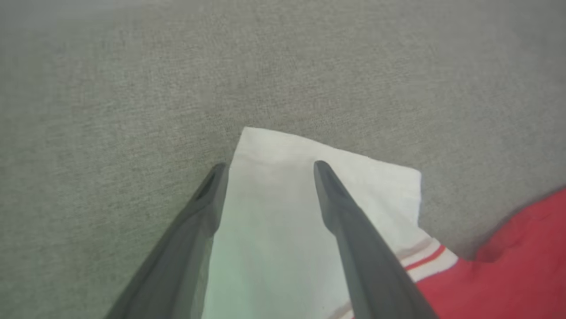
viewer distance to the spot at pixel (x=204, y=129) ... 140 millimetres
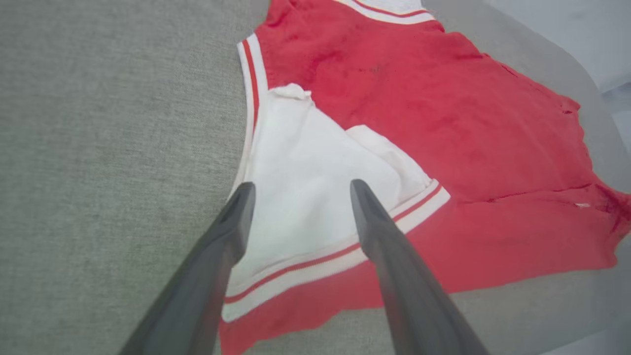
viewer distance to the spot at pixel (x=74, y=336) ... 104 millimetres
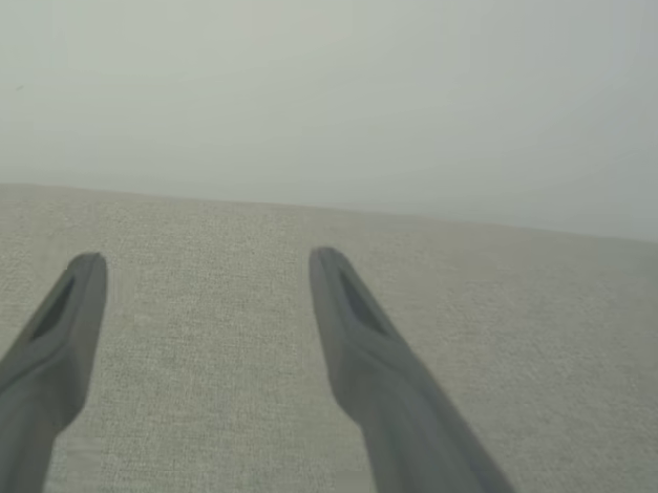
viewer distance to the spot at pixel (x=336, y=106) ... 630 millimetres
